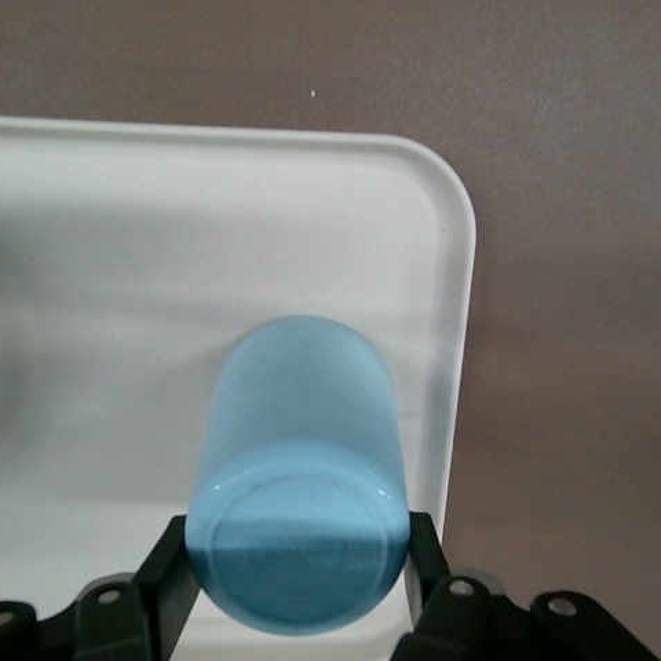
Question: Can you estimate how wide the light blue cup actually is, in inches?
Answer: ~2 inches

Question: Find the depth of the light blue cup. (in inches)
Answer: ~5 inches

